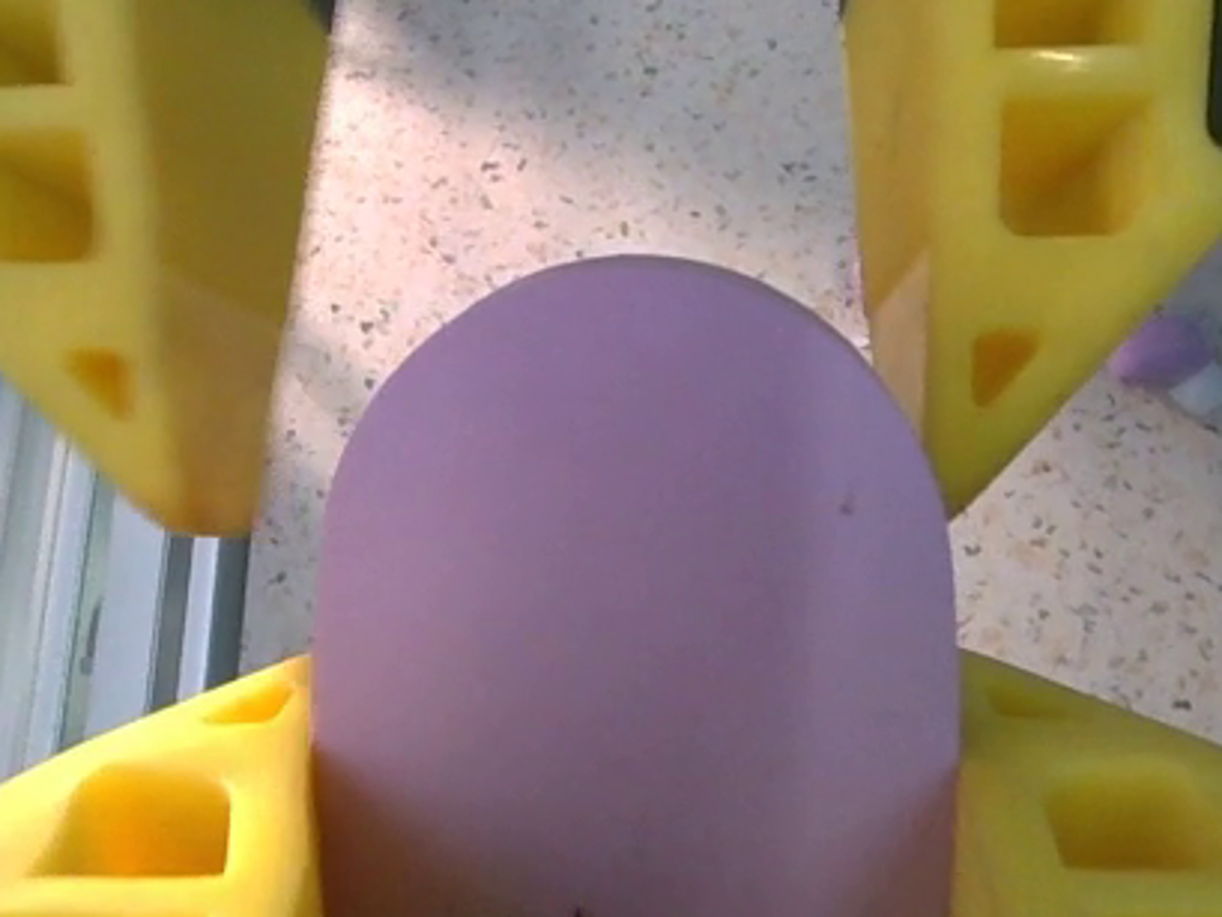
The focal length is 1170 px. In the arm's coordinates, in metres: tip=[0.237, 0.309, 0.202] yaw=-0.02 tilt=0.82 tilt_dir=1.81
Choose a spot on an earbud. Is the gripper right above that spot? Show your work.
Earbud: pixel (1163, 356)
Where the gripper would land: (640, 721)
Offset right in the image ~ 0.072 m
Offset up in the image ~ 0.070 m
Image right, in the arm's axes = (cos(yaw), sin(yaw)) = (cos(-0.02), sin(-0.02)) = (1.000, -0.020)
Image up, in the arm's axes = (-sin(yaw), cos(yaw)) = (0.020, 1.000)
Move = offset right * image right + offset up * image up = 0.072 * (1.000, -0.020) + 0.070 * (0.020, 1.000) = (0.073, 0.069) m
New position = tip + move = (0.237, 0.309) + (0.073, 0.069) = (0.310, 0.378) m
Length of the move = sqrt(0.073**2 + 0.069**2) = 0.100 m
Lined up (within 0.02 m)? 0.100 >= 0.02, so no
